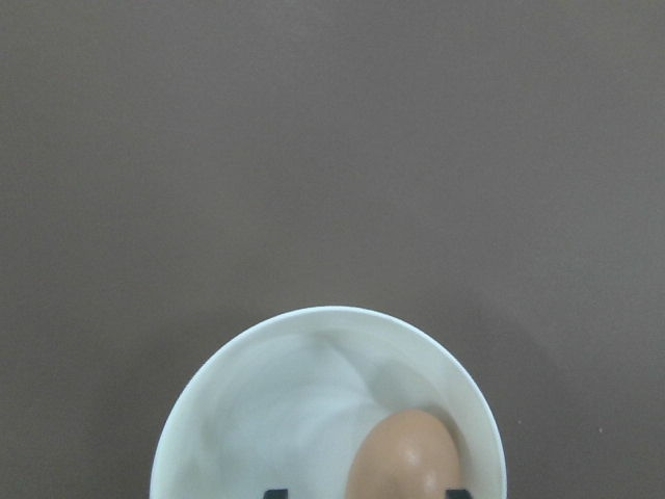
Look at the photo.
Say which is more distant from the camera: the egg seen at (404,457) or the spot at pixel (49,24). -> The spot at pixel (49,24).
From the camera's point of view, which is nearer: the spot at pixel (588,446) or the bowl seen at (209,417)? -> The bowl seen at (209,417).
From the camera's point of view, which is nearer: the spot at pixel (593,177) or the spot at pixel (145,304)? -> The spot at pixel (145,304).
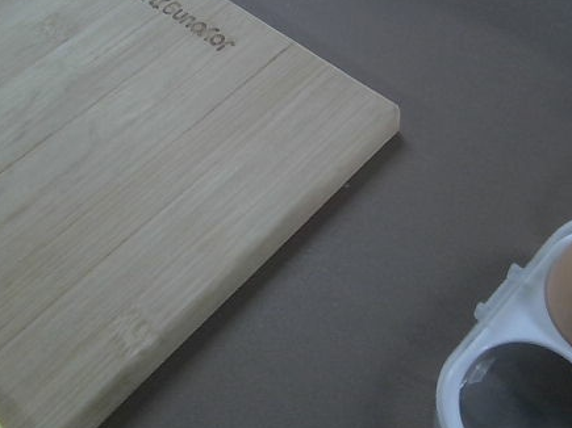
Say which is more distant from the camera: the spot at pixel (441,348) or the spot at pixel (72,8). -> The spot at pixel (72,8).
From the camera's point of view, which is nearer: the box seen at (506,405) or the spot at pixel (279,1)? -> The box seen at (506,405).
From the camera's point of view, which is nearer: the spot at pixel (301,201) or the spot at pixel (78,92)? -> The spot at pixel (301,201).
